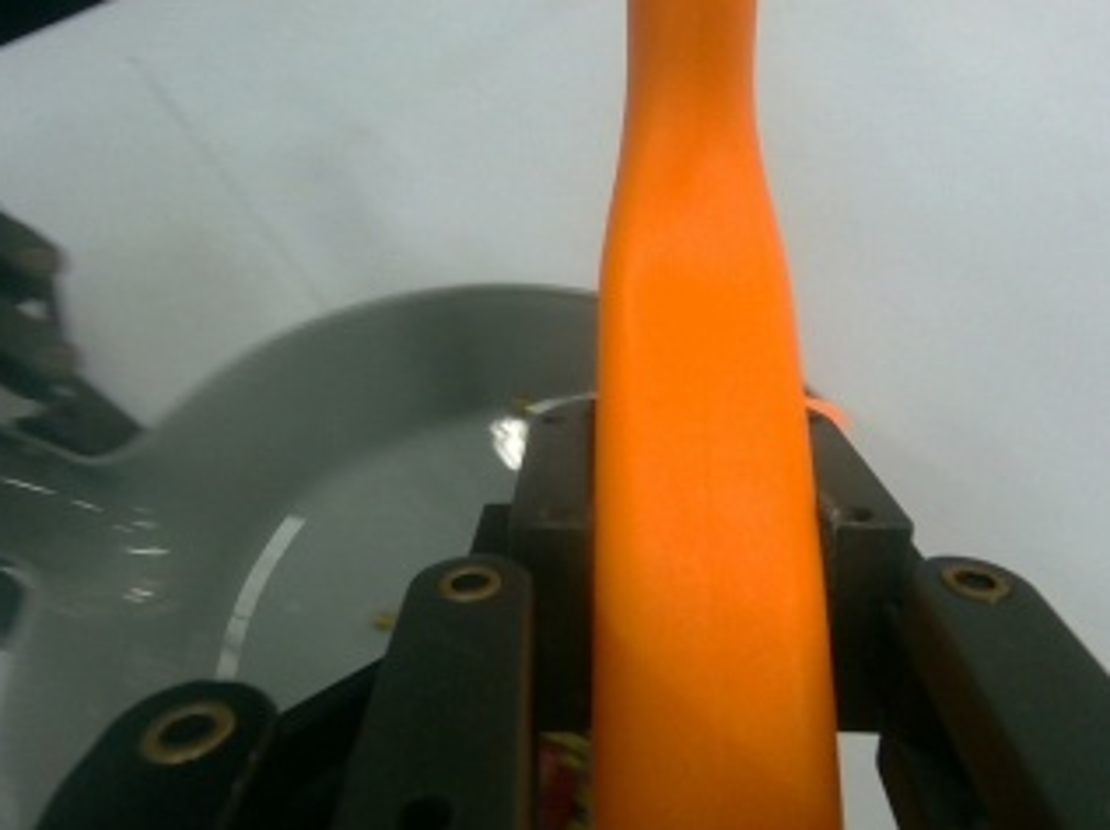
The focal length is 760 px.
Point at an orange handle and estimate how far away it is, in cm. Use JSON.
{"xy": [716, 719], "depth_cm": 6.9}
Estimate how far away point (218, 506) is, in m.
0.18
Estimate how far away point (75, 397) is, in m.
0.17
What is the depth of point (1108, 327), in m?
0.20
